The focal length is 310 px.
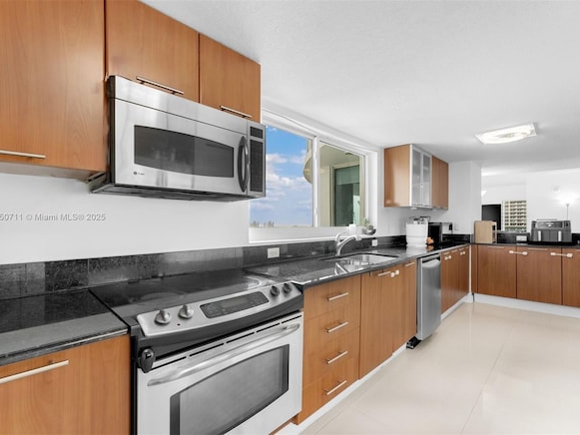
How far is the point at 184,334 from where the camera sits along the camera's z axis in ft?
3.58

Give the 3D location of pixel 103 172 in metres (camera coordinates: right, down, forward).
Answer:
(-0.76, -0.18, 1.25)

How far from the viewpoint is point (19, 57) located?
1054 millimetres

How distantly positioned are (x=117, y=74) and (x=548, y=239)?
17.3 feet

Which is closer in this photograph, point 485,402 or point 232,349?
point 232,349

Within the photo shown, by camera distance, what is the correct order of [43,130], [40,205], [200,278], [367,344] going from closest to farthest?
[43,130]
[40,205]
[200,278]
[367,344]

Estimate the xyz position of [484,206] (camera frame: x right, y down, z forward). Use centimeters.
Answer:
(549, -32, 847)

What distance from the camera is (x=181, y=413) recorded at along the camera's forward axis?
114cm

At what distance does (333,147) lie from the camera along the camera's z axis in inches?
130

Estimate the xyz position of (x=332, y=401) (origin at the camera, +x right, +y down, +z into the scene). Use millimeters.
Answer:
(279, 1187, 1961)

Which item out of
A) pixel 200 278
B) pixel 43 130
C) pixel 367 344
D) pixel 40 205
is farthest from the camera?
pixel 367 344

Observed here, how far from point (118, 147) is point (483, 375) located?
2.90 m

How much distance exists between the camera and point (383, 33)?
150 centimetres

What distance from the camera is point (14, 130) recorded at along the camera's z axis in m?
1.04

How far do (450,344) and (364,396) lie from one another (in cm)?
134

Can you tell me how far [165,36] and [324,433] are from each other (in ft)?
7.34

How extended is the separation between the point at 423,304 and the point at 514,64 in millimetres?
2059

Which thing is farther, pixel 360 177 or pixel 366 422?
pixel 360 177

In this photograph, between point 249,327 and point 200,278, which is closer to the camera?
point 249,327

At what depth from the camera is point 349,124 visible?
9.62 feet

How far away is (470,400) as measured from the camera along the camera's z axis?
6.65ft

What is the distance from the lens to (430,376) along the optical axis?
2331 mm

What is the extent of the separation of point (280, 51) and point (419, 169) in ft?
9.05
